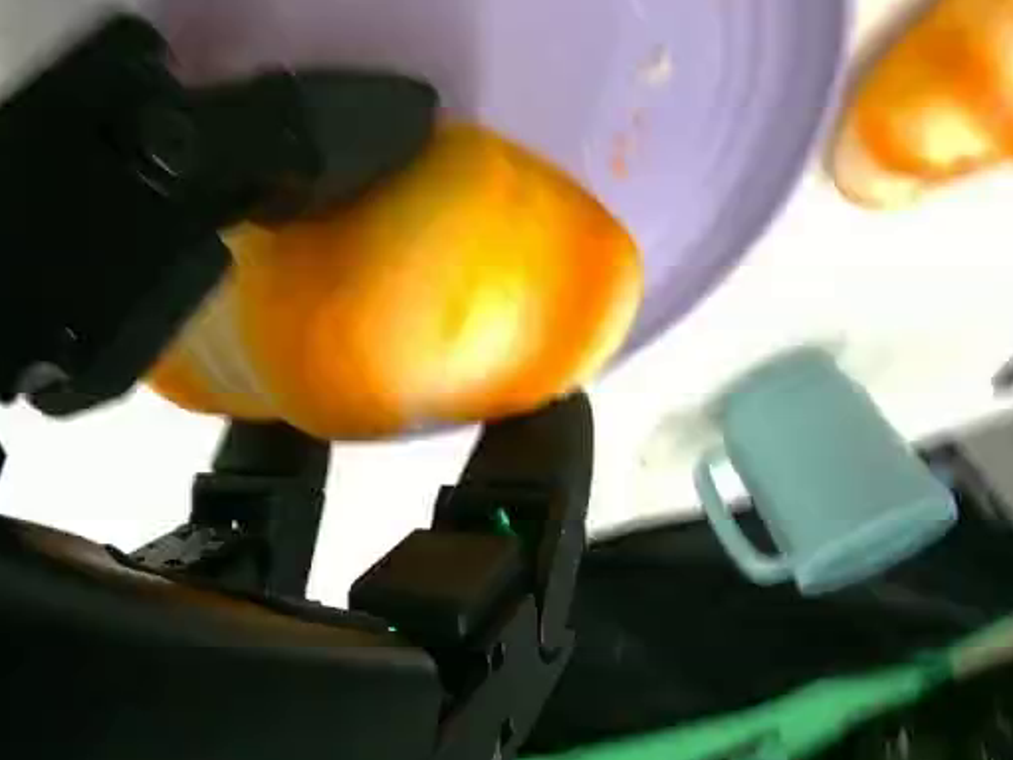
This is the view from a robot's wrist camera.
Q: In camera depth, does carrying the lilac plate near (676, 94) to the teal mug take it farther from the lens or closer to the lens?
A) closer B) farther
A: B) farther
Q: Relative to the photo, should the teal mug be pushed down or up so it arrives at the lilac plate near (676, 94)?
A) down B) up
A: B) up
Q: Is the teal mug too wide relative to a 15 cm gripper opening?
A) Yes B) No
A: B) No
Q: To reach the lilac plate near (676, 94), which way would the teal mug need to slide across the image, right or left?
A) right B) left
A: B) left
